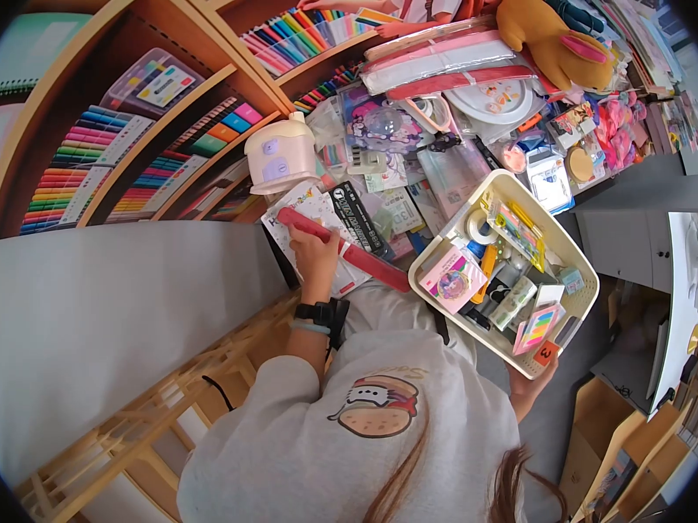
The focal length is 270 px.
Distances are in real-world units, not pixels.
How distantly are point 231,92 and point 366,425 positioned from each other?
0.461 metres

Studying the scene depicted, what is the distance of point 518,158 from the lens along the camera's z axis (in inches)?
17.08

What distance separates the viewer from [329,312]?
422 millimetres

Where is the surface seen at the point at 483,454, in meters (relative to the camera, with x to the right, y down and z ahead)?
(0.123, 0.177, 0.175)

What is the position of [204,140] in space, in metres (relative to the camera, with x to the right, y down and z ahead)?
(-0.270, -0.225, 0.411)

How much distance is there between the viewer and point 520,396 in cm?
39.0

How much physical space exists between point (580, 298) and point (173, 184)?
927mm

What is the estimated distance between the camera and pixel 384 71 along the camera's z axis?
14.35 inches

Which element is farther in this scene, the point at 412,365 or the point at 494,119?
the point at 494,119

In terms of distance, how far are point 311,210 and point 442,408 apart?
1.395 ft

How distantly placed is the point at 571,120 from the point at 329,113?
516 millimetres

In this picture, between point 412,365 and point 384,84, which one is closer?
point 412,365

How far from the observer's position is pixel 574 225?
112.9 cm

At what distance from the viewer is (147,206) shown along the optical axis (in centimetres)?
49.7

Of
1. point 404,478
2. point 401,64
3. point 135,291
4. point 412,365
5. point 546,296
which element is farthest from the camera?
point 135,291

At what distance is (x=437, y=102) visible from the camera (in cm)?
40.3

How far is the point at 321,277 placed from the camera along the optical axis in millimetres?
427

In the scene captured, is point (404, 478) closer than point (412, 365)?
Yes

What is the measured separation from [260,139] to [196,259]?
19.15 inches

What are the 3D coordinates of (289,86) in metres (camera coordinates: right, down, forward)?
(-0.104, -0.305, 0.388)

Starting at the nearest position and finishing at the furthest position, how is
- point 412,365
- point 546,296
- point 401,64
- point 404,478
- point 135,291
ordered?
point 404,478
point 412,365
point 401,64
point 546,296
point 135,291

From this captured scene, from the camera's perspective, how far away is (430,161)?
18.46 inches

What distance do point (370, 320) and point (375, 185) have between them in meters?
0.261
